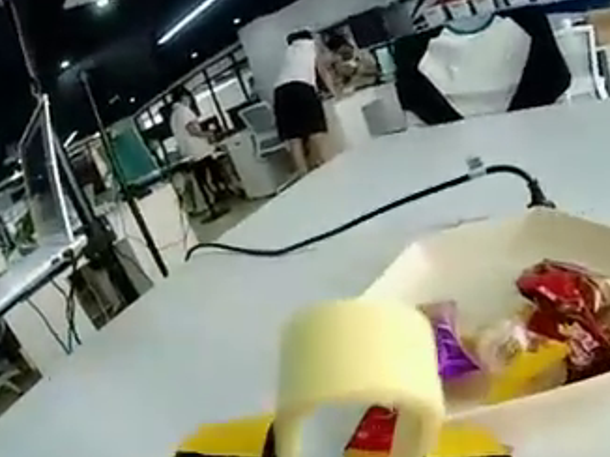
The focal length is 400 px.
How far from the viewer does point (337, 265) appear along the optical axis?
0.41m

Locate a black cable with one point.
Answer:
(431, 190)

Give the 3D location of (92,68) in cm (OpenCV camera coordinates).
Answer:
(-104.6, -77.4, 160.3)

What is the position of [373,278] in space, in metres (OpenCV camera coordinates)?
(0.063, 0.046, 0.359)

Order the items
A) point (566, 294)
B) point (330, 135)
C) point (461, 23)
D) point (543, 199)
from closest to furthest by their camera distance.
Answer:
point (566, 294), point (543, 199), point (461, 23), point (330, 135)

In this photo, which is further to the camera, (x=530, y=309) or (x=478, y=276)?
(x=478, y=276)

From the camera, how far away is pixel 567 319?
169 millimetres

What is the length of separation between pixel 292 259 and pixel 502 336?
1.033 ft

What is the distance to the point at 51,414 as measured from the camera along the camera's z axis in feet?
1.09

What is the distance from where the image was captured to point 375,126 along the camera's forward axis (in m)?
3.62

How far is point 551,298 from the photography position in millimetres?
186

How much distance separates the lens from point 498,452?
72mm

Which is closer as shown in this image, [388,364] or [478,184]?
[388,364]

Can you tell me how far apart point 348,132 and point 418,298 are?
322.9cm

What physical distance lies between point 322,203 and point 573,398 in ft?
1.74

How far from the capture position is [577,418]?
143 millimetres

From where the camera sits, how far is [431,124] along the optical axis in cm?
96.4

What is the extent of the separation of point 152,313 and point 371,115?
342.5cm

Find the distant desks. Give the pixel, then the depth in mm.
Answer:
(350, 120), 3408 mm
